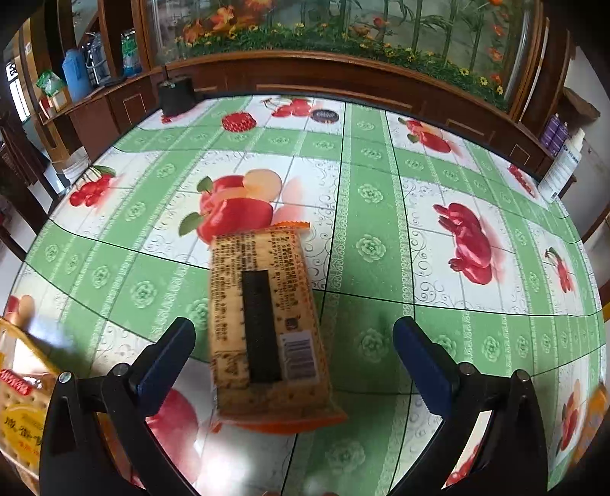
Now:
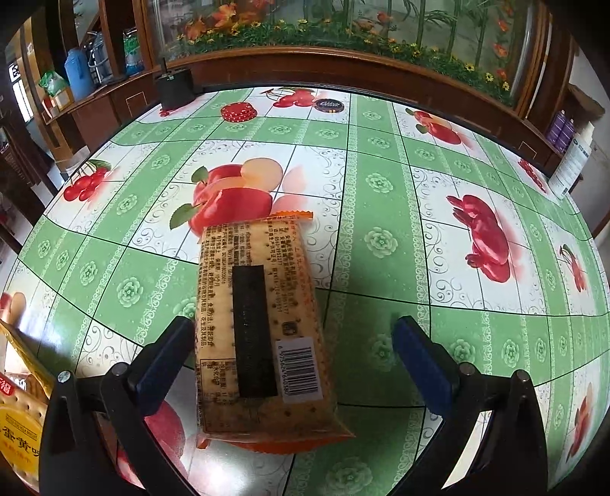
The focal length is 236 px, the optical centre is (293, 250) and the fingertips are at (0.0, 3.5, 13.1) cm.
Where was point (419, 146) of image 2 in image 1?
[410, 156]
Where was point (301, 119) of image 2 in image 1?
[298, 130]
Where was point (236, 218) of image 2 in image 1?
[241, 227]
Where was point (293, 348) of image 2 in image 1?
[295, 341]
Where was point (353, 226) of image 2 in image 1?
[346, 234]
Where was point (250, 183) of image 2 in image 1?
[252, 194]
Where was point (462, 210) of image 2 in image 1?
[447, 218]
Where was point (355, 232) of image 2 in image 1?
[348, 239]
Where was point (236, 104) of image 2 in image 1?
[237, 114]
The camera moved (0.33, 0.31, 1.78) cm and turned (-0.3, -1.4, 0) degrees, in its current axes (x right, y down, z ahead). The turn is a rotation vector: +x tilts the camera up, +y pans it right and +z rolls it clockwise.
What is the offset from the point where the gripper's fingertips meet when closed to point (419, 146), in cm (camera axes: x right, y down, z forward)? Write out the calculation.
Match in image 1: (410, 156)
Lens distortion: too large to triangulate
Depth: about 20.8 cm
Right of the camera: about 13.6 cm
Down from the camera: about -11.1 cm
From the fingertips = (right, down, depth) - fingertips = (13.6, -11.1, 20.8) - (0.0, 3.5, 13.1) = (13.6, -14.6, 7.7) cm
If I closed now, would that point be between the fingertips? no
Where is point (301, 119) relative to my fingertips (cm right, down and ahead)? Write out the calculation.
Match in image 1: (298, 130)
Lens distortion: too large to triangulate
Depth: about 23.0 cm
Right of the camera: about 0.9 cm
Down from the camera: about -14.2 cm
From the fingertips = (right, down, depth) - fingertips = (0.9, -14.2, 23.0) - (0.0, 3.5, 13.1) = (0.9, -17.7, 9.9) cm
If I closed now, would that point be between the fingertips? no
